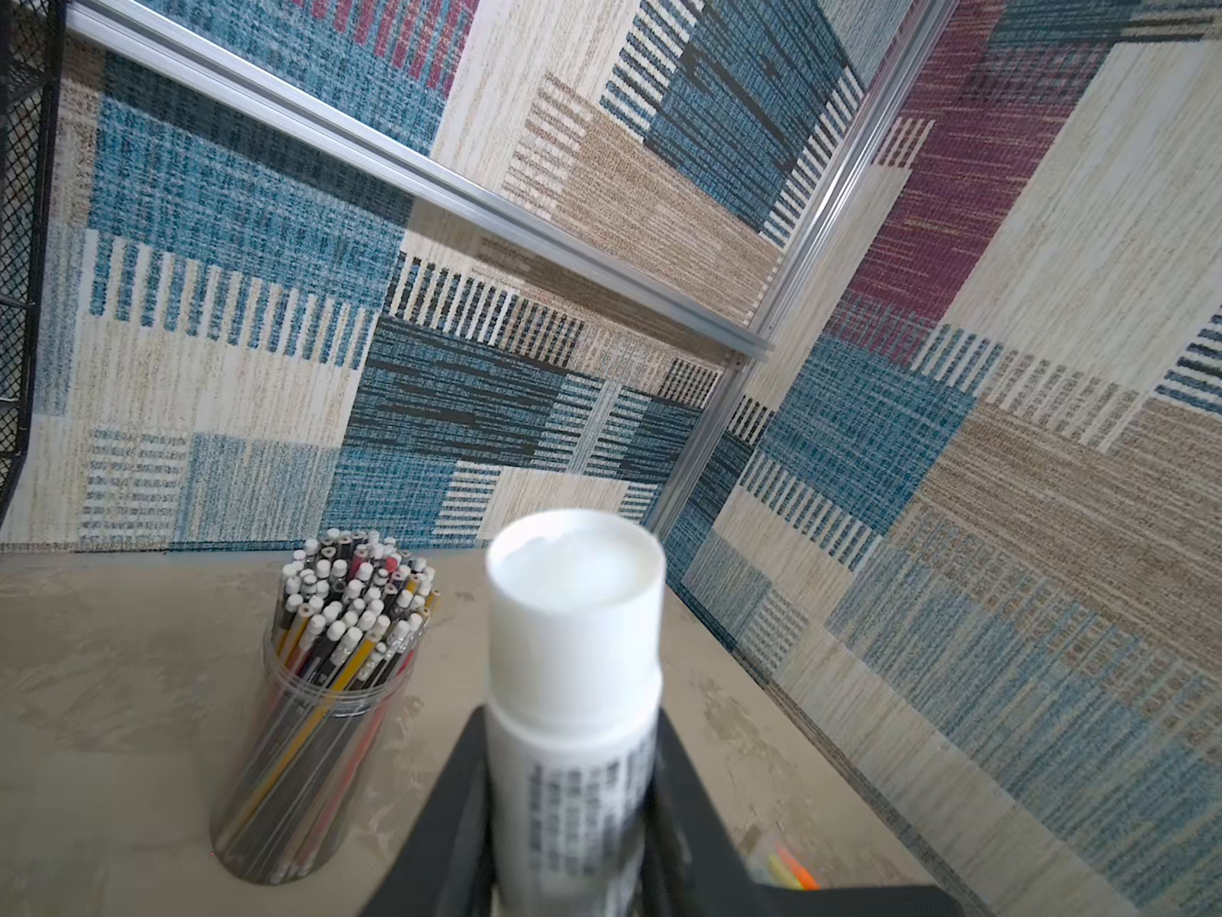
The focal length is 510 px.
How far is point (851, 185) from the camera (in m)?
0.74
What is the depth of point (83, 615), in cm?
38.6
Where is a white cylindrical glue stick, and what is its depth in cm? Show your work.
Pixel: (576, 565)
Endpoints: (486, 712), (657, 713)
Apparent span = √((657 − 486)² + (713 − 712)²) = 171 px
Real span ≈ 2.3 cm
Distance = focal length × real span ÷ apparent span = 510 × 2.3 ÷ 171 = 6.9 cm
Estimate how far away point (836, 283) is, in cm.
74.8
